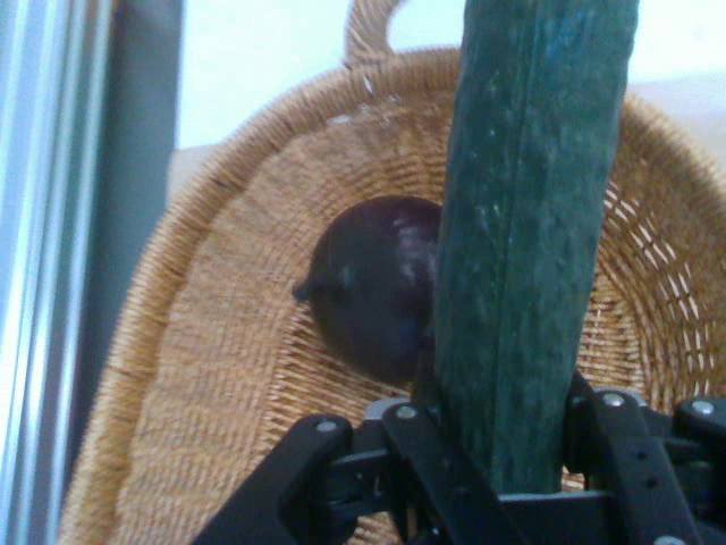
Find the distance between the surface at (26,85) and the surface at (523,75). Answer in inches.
Estimated: 15.8 inches.
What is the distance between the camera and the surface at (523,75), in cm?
It's 12.3 centimeters away.
